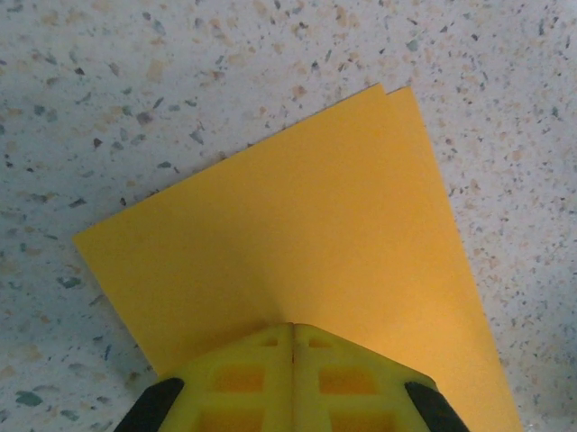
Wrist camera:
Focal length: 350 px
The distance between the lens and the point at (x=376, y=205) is 4.2in.
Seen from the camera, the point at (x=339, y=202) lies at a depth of 4.0in.
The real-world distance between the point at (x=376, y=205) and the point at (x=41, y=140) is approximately 3.4in.
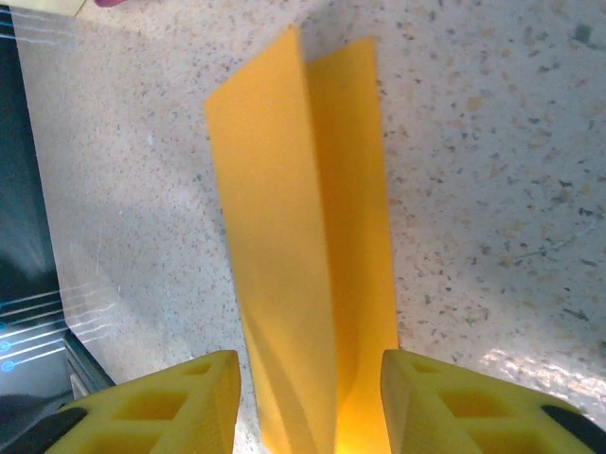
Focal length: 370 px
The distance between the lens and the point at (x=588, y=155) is 3.5in.
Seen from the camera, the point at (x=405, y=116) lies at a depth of 4.8in.
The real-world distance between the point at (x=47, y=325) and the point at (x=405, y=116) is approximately 30.3in.
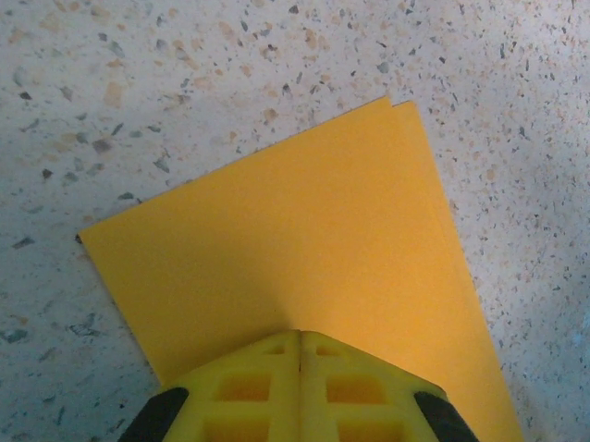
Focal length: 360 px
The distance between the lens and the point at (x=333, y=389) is 2.8in.
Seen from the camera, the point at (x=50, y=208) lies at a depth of 2.8in.
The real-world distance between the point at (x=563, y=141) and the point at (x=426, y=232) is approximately 3.7in.
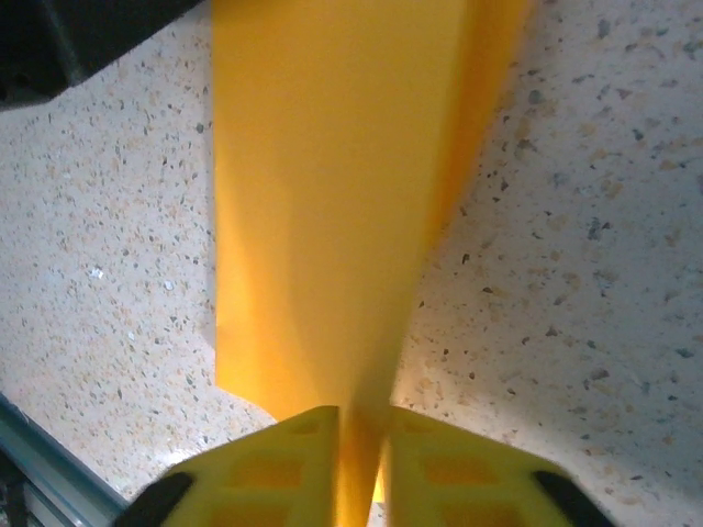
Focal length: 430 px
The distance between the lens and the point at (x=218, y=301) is 6.0in.
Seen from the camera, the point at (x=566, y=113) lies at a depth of 3.4in.
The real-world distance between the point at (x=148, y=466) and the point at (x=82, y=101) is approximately 6.6in.
